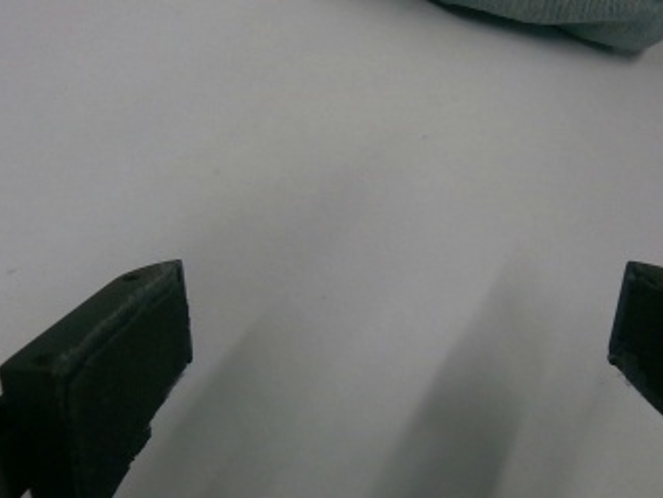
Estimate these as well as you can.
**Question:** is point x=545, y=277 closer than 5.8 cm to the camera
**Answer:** no

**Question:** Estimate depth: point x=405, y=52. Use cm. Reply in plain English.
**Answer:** In camera coordinates, point x=405, y=52 has a depth of 18.8 cm.

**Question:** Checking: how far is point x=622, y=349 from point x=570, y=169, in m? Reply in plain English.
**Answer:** Taking depth into account, point x=622, y=349 and point x=570, y=169 are 0.110 m apart.

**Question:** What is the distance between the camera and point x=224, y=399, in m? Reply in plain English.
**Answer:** The estimated depth of point x=224, y=399 from the camera is 0.110 m.

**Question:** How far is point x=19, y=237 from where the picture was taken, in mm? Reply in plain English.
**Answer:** The estimated depth of point x=19, y=237 from the camera is 126 mm.

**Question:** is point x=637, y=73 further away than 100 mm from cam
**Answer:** yes

